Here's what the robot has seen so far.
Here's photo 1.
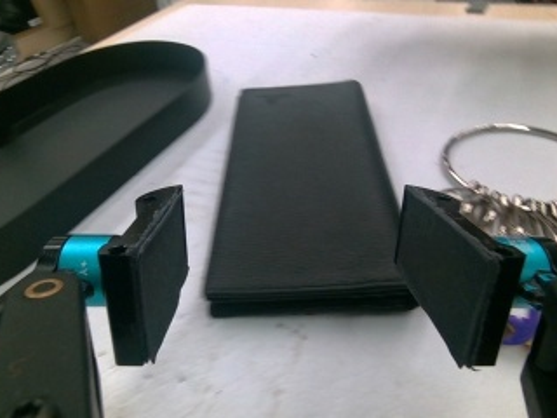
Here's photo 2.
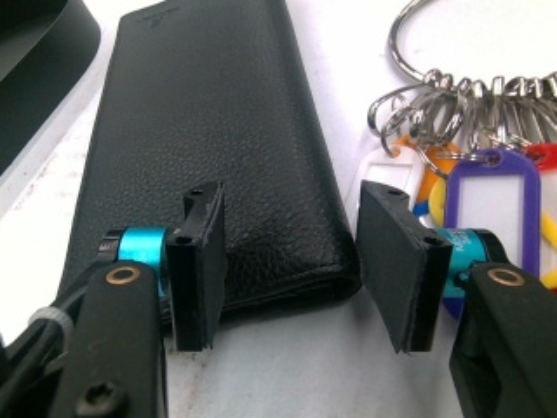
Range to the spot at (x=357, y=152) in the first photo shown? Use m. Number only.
0.226
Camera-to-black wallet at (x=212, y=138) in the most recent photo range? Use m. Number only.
0.129
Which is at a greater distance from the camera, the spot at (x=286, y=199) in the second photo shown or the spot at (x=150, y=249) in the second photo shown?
spot at (x=286, y=199) in the second photo shown
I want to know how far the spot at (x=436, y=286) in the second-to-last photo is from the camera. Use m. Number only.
0.091
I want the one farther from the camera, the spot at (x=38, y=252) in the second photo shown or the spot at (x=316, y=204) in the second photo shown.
spot at (x=38, y=252) in the second photo shown
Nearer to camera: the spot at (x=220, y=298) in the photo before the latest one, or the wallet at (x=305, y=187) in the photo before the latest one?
spot at (x=220, y=298) in the photo before the latest one
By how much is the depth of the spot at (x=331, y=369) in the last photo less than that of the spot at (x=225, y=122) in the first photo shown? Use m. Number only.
0.190
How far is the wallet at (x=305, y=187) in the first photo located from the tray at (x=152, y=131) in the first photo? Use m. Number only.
0.116
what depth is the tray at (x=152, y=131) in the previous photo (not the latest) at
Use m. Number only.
0.250
